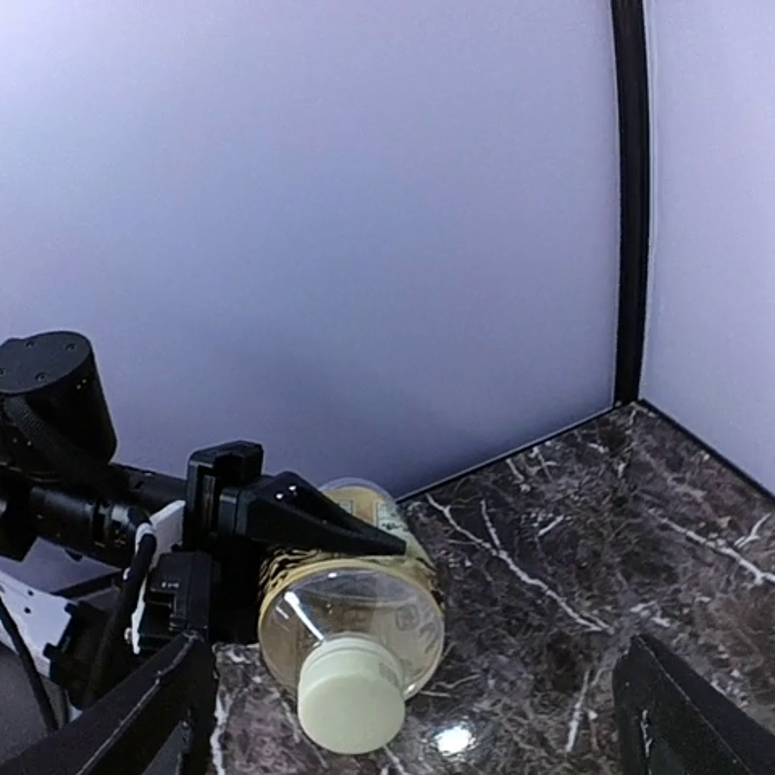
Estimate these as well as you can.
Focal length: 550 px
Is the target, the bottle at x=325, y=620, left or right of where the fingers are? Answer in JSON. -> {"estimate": "left"}
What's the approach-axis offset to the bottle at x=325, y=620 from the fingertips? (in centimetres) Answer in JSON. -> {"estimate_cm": 6.1}
